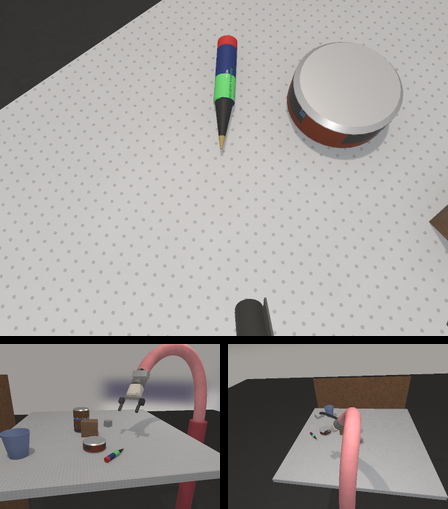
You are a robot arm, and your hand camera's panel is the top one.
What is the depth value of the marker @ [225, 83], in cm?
27.0 centimeters
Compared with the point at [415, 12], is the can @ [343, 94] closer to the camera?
yes
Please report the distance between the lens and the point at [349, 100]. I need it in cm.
24.7 centimeters
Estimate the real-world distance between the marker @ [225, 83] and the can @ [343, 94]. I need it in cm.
9.5 centimeters
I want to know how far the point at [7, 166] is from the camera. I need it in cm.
26.2 centimeters
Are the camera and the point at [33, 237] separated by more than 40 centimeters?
no
